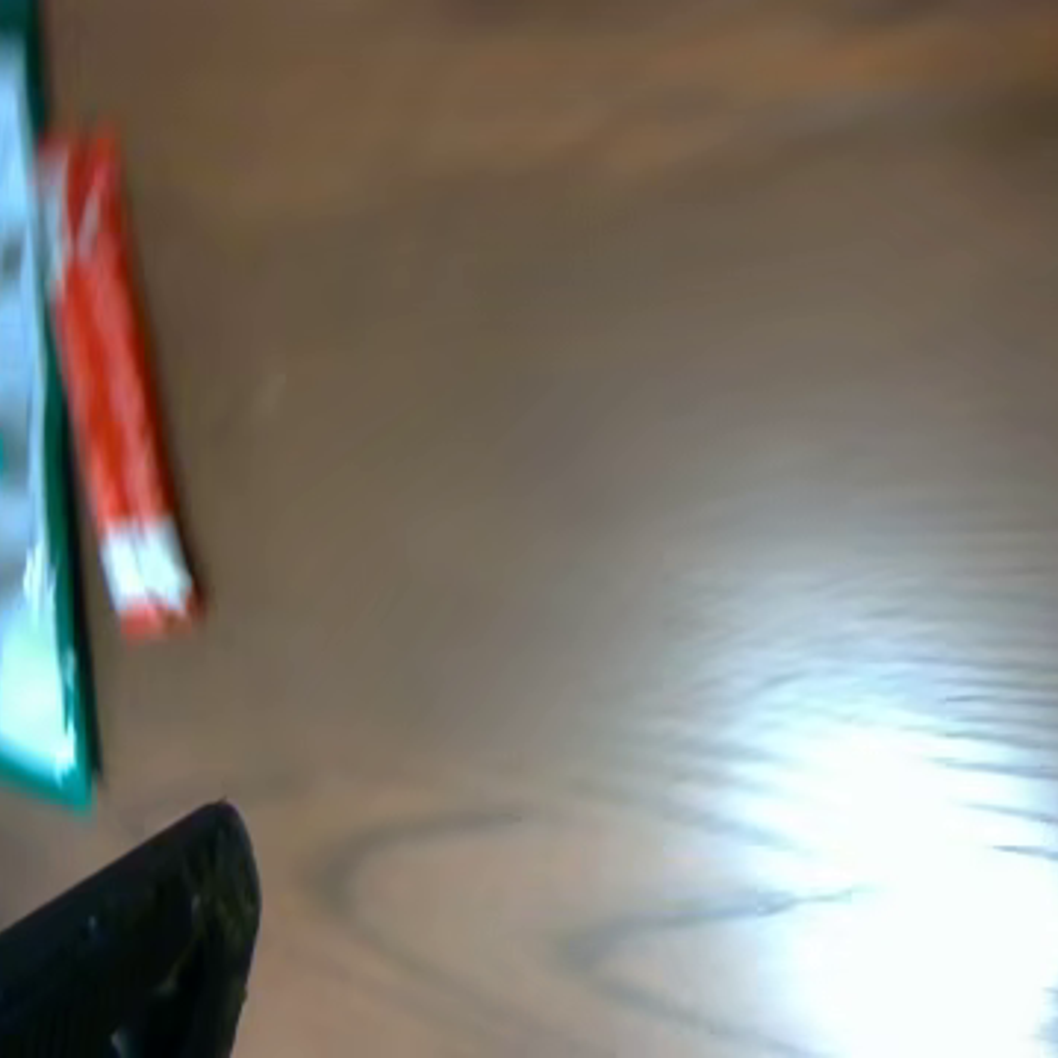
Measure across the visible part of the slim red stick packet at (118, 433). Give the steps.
True size ≈ 16.3 cm
Edge pixels: (65, 137), (155, 633)
Size in pixels = √((155 − 65)² + (633 − 137)²) = 504 px
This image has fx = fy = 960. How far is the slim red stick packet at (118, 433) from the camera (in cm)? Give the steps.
Distance = focal length × true size / size in pixels = 960 × 16.3 / 504 = 31.0 cm
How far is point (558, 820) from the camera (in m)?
0.28
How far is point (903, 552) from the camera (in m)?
0.22
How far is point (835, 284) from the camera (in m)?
0.21
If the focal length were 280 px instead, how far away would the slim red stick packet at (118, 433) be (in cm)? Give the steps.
Distance = focal length × true size / size in pixels = 280 × 16.3 / 504 = 9.1 cm
